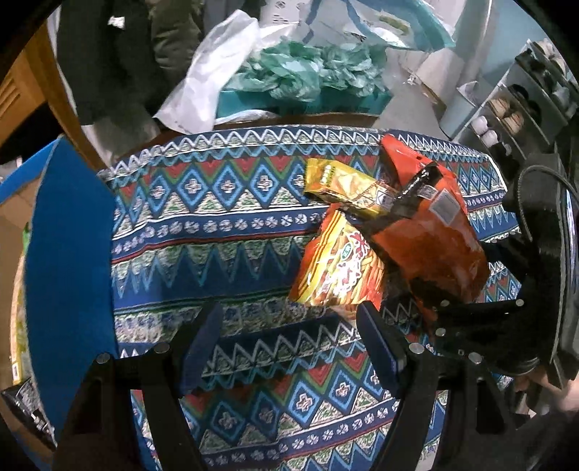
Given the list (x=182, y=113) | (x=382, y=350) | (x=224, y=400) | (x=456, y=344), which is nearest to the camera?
(x=382, y=350)

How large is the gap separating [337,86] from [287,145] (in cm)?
17.4

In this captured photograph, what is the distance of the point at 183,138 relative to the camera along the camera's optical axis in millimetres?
203

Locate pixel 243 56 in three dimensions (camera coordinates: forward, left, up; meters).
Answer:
(0.258, 0.072, 0.302)

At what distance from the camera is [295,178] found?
0.730ft

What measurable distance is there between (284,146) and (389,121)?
3.099 ft

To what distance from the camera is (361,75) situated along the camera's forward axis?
0.271 metres

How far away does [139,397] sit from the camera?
133 mm

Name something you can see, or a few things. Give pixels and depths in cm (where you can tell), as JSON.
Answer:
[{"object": "blue-sided cardboard box", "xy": [68, 253]}, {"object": "white bag", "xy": [214, 83], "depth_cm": 26.3}]

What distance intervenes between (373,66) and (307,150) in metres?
0.239

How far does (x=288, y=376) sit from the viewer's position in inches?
6.34

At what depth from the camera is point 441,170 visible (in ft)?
0.825

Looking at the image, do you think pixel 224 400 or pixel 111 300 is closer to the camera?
pixel 224 400

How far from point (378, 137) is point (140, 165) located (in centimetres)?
28.7

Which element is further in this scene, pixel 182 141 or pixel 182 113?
pixel 182 113

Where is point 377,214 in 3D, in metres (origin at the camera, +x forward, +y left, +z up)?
(0.201, -0.086, 0.028)

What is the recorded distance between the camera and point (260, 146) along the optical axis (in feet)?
0.707

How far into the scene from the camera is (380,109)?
0.385 m
